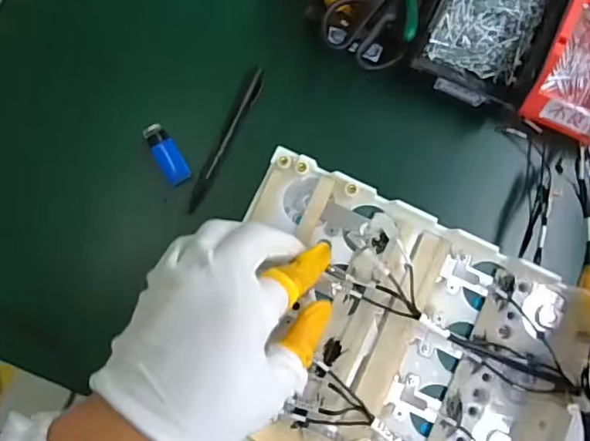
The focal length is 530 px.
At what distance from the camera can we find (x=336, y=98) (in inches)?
20.41

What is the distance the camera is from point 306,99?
0.519 m

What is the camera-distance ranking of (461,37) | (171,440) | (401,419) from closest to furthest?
(171,440) → (401,419) → (461,37)

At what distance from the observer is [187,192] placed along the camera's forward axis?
496 millimetres

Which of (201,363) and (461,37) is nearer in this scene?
(201,363)

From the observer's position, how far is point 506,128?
0.516 metres

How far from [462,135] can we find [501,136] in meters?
0.037

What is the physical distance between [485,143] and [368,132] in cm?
11.3

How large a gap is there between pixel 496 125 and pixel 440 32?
0.104m

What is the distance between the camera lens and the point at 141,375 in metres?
0.255

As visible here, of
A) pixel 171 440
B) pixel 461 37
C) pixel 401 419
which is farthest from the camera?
pixel 461 37

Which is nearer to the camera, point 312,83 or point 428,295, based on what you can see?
point 428,295

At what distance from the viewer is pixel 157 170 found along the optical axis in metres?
0.486

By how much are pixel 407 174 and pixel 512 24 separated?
0.551 feet

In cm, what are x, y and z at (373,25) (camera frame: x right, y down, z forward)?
(6.9, -17.1, 46.8)

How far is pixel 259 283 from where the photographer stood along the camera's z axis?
0.272 meters

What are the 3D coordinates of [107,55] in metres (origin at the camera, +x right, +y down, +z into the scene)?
(-0.210, -0.186, 0.600)

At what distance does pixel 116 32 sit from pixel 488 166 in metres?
0.429

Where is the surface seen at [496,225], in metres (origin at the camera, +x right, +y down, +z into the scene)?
(0.191, 0.005, 0.507)

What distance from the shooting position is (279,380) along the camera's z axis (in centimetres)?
27.8

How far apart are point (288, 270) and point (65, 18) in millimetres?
428

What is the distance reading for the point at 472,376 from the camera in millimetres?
338

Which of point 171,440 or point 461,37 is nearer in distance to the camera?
point 171,440
